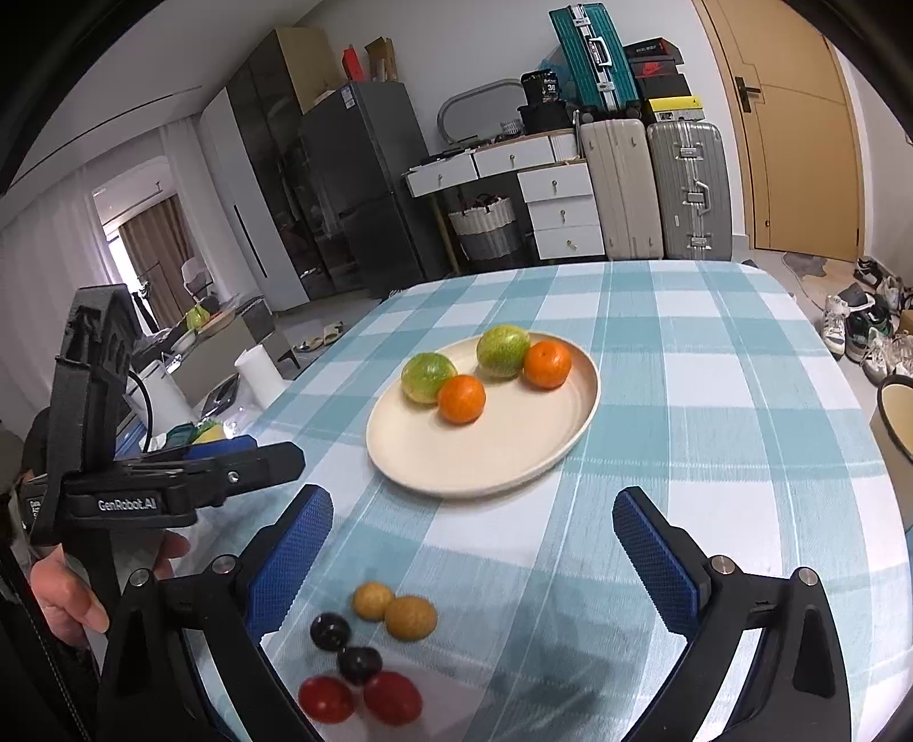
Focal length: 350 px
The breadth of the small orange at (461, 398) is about 1.5 inches.
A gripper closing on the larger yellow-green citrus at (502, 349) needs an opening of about 1.7 inches.
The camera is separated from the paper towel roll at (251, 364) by 23.2 inches.
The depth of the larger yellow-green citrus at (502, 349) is 11.9 inches.
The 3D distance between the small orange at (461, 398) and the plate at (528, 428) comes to 2.3 inches.
